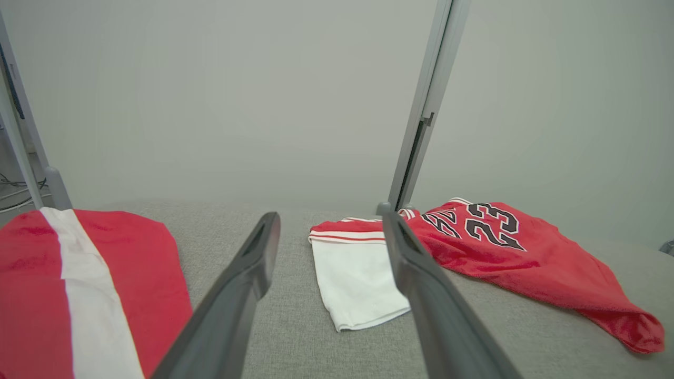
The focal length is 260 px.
Q: Compute the depth of the point at (337, 299) in camera coordinates. Reply in plain English.
A: Looking through the camera, the point at (337, 299) is about 24 cm away.
Q: Which of the point at (309, 323) and the point at (612, 73) is the camera farther from? Reply in plain English.
A: Seen from the camera, of the point at (309, 323) and the point at (612, 73) the further one is the point at (612, 73).
Q: From the camera's point of view, which is nearer: the point at (233, 24) or the point at (397, 246)? Reply in plain English.
A: From the camera's viewpoint, the closer of the point at (233, 24) and the point at (397, 246) is the point at (397, 246).
Q: How far from the camera would you say the point at (494, 96) is? Reply in plain English.
A: The camera sees the point at (494, 96) at a depth of 63 cm.
Q: How far from the camera would you say the point at (597, 162) is? Reply in plain English.
A: The scene depth at the point at (597, 162) is 72 cm.
